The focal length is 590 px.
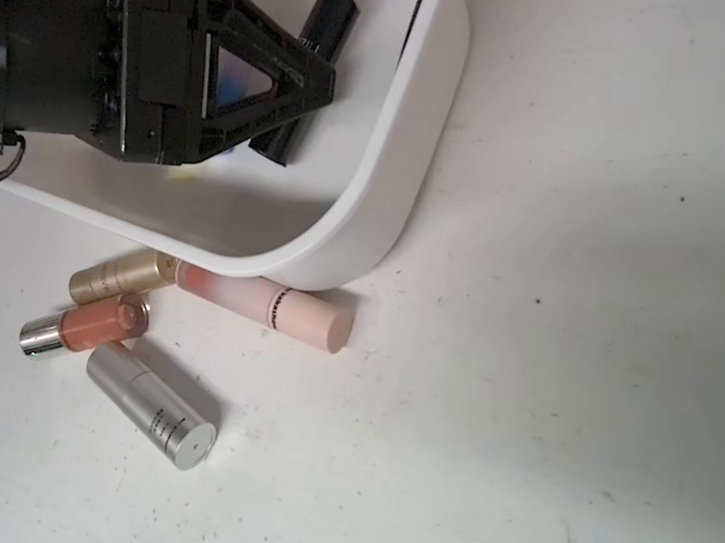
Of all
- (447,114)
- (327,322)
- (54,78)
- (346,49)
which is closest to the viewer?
(54,78)

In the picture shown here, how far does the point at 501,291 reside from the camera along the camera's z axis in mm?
231

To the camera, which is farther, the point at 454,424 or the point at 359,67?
the point at 359,67

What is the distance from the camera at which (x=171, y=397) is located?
0.256m

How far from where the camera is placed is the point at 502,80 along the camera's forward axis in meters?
0.255

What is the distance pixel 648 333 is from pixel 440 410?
0.073 m

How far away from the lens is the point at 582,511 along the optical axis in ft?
0.660

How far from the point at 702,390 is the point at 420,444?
0.299 ft

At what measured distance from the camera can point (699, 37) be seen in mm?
231

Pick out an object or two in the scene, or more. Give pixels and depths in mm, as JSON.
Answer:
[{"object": "pink gloss", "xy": [269, 305], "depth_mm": 250}, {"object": "silver lipstick", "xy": [154, 410], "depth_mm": 250}, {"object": "gold tube", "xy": [119, 278], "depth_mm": 289}]

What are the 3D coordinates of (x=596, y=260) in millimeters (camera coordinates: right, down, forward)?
(80, -3, 222)

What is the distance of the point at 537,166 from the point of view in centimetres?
23.9

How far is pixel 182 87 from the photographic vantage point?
0.642 ft

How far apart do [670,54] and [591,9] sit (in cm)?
3.6

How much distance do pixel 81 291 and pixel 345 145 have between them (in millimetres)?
158

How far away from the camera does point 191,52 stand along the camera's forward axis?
19.7cm

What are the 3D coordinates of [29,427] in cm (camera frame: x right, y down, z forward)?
(-18.9, 8.3, 30.7)
